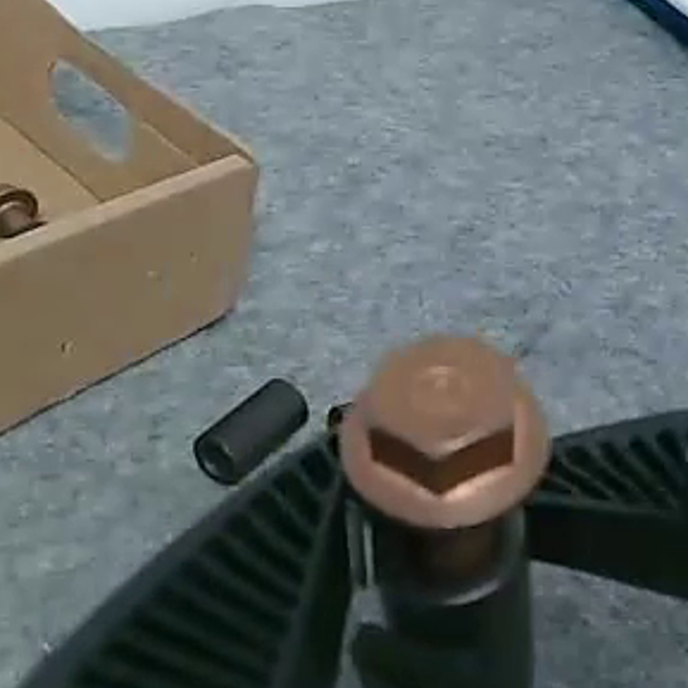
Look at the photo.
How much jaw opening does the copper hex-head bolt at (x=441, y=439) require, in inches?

around 0.8 inches

